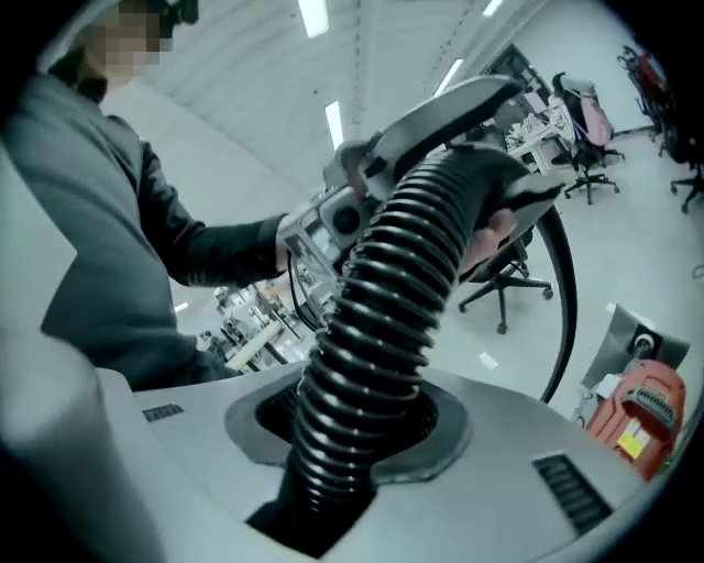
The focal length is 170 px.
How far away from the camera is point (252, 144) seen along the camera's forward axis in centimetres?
182.4

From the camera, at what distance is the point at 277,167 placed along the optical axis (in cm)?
270.4

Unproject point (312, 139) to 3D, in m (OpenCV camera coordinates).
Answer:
(-0.661, -2.624, 2.558)

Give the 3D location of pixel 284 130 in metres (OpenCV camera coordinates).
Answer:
(-0.975, -2.274, 1.956)

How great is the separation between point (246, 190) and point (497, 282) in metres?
3.806

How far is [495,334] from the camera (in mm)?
798

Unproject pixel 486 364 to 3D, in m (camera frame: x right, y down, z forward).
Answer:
(0.762, 0.472, 0.704)

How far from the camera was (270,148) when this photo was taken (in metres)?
2.148

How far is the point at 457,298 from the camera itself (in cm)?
133.0

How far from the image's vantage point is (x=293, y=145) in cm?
241.6

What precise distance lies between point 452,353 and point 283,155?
3.626 meters

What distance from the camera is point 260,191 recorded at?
298.6 cm

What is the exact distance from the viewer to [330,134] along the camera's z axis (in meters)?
2.708

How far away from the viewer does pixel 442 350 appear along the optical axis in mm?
1012
